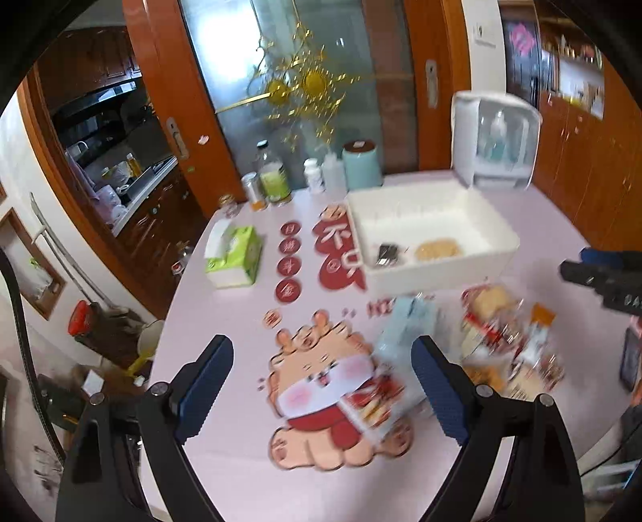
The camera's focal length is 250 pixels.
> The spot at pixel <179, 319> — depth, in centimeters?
49.3 centimeters
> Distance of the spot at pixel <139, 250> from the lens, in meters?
1.163 meters
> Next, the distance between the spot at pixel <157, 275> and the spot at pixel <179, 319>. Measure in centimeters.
105.8 centimeters
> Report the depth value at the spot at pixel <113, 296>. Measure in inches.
42.8 inches
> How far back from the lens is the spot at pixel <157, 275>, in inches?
51.0 inches
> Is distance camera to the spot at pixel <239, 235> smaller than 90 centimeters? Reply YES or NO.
YES
